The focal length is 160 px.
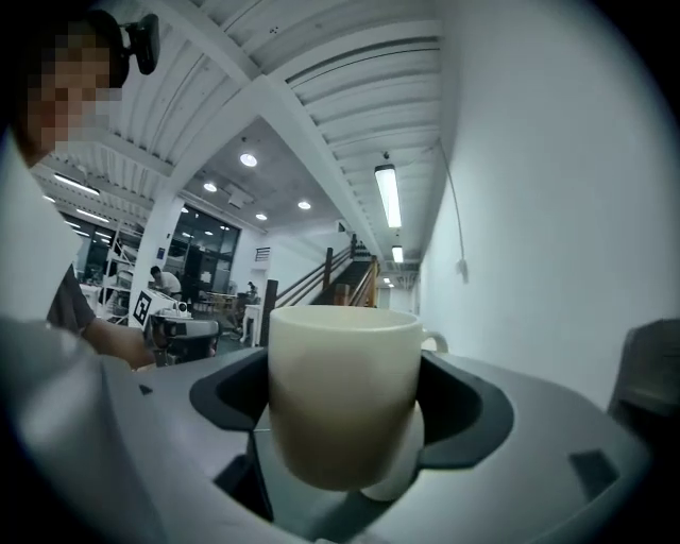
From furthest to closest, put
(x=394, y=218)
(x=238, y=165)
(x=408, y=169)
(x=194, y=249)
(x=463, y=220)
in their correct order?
(x=194, y=249) > (x=238, y=165) > (x=394, y=218) > (x=408, y=169) > (x=463, y=220)

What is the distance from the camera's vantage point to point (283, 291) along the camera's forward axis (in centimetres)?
314.2

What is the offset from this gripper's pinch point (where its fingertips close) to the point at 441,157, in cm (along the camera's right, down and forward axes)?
(94.2, -114.7, 108.1)

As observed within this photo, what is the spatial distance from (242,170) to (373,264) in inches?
222.56

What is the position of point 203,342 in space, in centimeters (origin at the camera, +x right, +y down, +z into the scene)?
(-22.1, 11.1, 19.3)

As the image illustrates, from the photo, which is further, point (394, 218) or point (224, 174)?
point (224, 174)

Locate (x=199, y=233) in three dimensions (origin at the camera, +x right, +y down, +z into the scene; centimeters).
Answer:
(-609.6, -166.4, 531.9)

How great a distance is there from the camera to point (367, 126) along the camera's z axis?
3.826 feet

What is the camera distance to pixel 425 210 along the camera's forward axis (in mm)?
2348

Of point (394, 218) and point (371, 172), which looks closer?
point (371, 172)

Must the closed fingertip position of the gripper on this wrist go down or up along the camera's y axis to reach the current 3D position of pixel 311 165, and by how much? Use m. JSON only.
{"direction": "up", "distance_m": 1.135}

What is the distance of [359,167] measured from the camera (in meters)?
1.69

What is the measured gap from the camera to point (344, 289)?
7.064ft

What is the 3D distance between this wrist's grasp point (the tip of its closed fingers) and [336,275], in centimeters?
527.2

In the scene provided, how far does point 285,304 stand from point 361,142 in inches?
119.95

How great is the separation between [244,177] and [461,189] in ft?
22.59

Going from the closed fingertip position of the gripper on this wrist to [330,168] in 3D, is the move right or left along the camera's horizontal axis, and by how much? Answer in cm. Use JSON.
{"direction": "left", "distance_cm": 12.1}

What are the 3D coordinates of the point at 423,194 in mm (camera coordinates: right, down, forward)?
(1124, -1089, 1981)

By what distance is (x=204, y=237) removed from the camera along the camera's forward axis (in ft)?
18.21

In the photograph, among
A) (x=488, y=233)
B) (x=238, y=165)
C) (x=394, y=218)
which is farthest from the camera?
(x=238, y=165)

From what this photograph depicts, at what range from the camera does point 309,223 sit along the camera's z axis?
25.765 feet

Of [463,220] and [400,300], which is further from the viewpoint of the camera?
[400,300]

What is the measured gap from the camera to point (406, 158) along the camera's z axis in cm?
144.9

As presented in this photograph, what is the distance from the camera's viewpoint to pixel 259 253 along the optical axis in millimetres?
7908

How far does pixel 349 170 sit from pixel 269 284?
2240 millimetres

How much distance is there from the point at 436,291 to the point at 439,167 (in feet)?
4.72

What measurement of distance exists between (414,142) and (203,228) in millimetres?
7981
